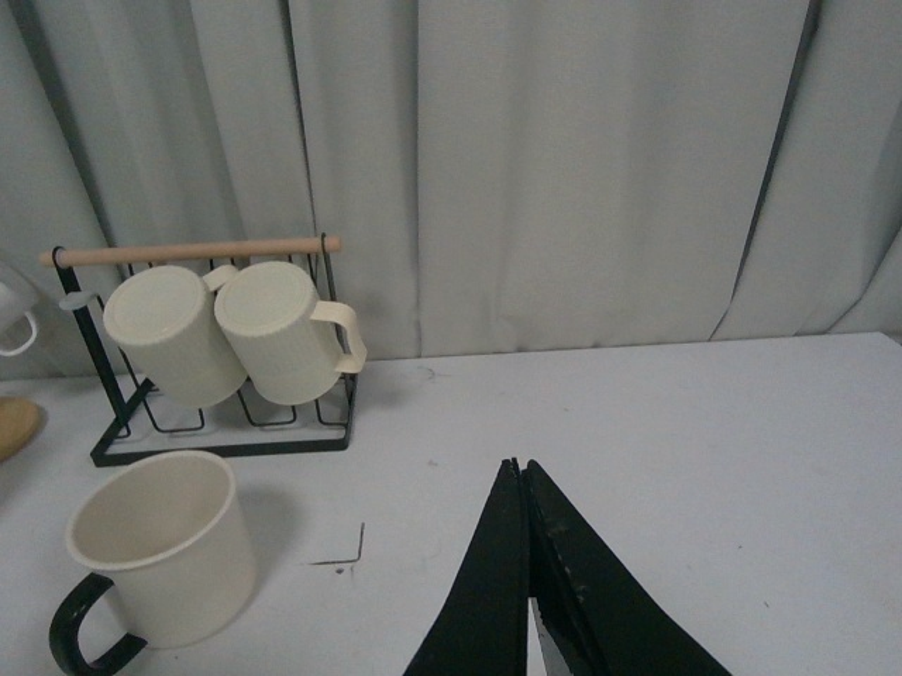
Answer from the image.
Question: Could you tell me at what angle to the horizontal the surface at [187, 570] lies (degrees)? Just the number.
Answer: 85

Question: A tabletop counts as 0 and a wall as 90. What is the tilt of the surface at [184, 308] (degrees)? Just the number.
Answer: 30

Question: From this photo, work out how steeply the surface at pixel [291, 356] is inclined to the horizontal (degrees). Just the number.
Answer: 70

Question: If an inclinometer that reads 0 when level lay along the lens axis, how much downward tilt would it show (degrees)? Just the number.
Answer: 30

